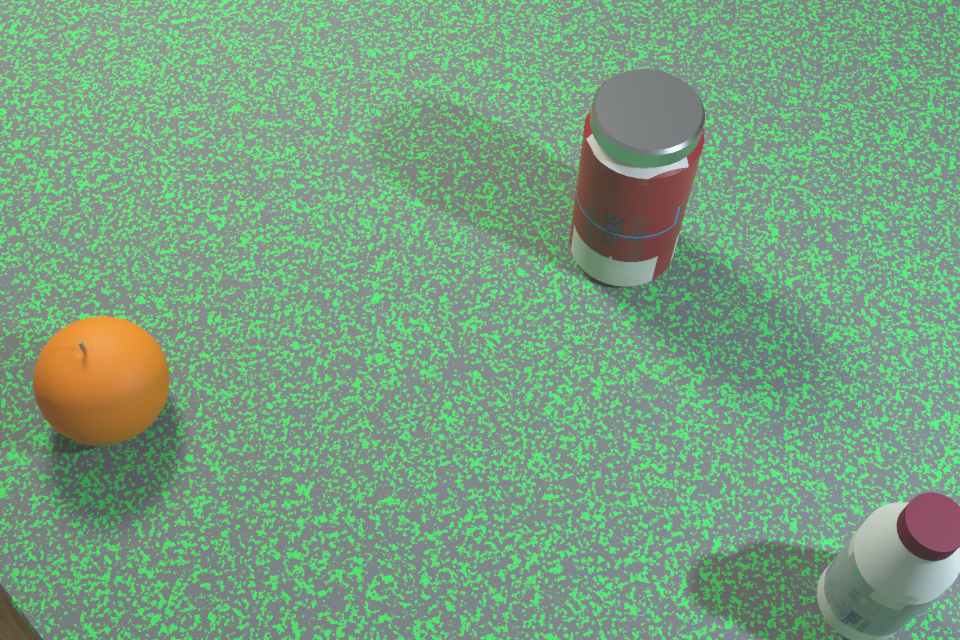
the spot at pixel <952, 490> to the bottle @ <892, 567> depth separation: 12.3 cm
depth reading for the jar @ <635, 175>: 64.8 cm
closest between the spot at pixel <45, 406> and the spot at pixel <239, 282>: the spot at pixel <45, 406>
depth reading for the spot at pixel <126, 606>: 63.9 cm
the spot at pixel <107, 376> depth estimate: 63.9 cm
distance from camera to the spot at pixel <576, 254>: 75.0 cm
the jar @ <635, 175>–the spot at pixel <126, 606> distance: 37.9 cm
